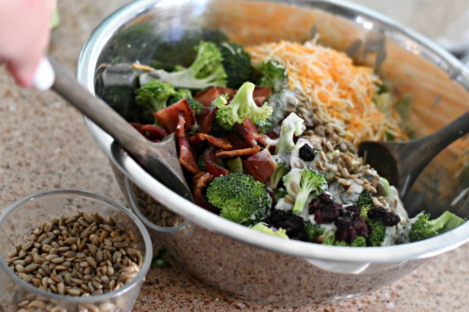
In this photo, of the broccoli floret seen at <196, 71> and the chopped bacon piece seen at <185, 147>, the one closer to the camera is the chopped bacon piece.
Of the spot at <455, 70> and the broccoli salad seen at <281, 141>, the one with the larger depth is the spot at <455, 70>.
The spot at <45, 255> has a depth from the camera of 51.5 cm.
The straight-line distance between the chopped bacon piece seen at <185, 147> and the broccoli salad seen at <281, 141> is 7.4 cm.
